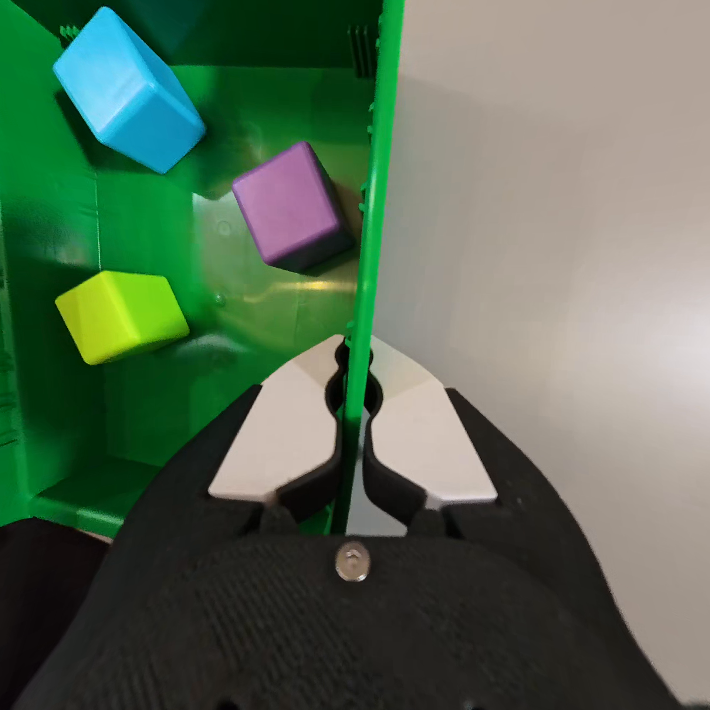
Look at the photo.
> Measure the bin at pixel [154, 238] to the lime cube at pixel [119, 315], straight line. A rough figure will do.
6 cm.
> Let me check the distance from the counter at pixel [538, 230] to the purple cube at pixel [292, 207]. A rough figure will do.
13 cm.
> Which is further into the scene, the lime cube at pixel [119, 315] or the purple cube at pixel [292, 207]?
The lime cube.
